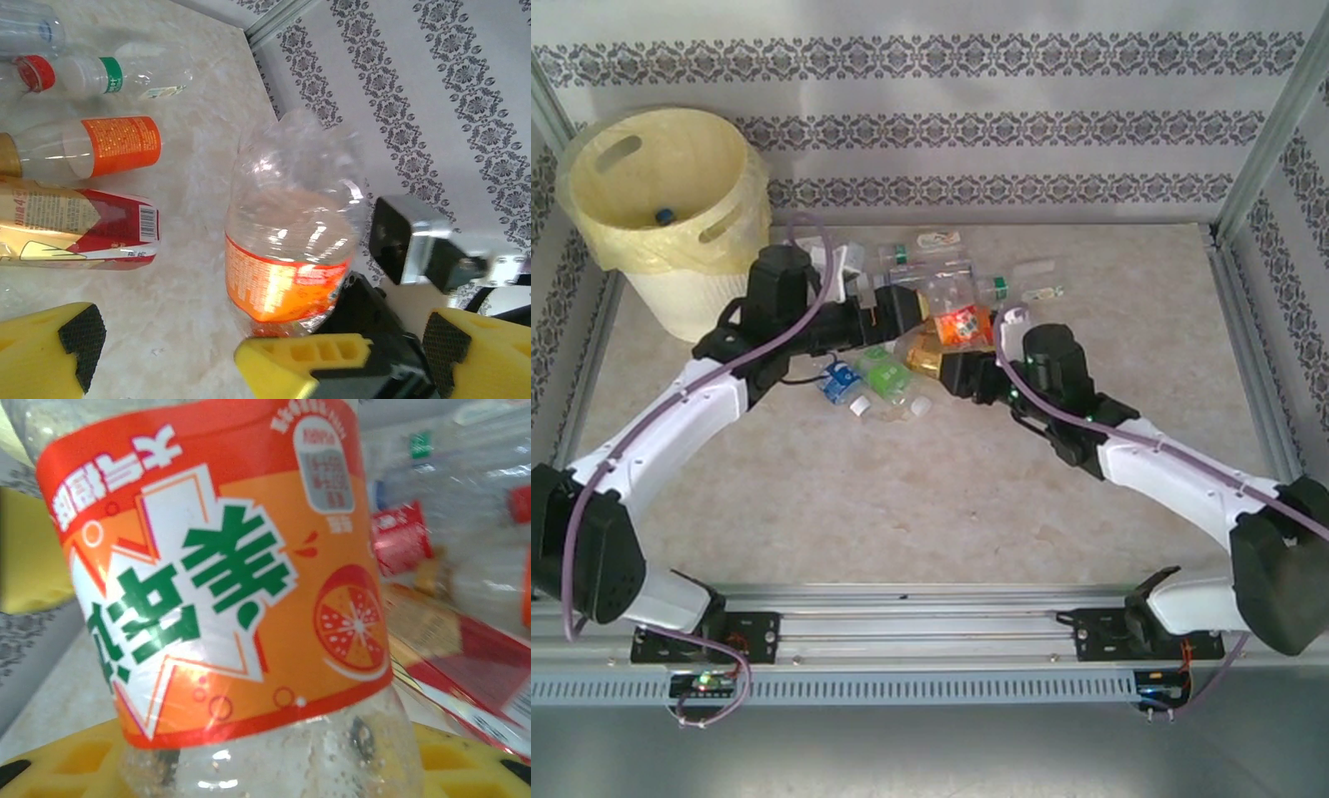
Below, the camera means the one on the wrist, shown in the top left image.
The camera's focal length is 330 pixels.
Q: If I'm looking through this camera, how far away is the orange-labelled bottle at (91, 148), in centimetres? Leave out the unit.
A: 29.4
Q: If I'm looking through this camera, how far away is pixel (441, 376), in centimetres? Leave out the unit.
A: 8.6
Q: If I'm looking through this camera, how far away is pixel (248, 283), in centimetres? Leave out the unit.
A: 14.6
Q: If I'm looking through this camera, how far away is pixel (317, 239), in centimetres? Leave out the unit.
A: 13.1
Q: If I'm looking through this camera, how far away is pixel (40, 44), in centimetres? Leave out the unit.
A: 32.0
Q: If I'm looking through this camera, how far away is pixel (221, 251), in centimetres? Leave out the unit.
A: 45.4
